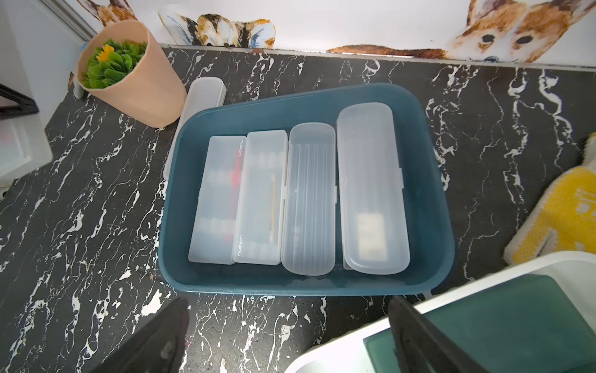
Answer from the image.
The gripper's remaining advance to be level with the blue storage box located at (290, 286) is 4.2 in.
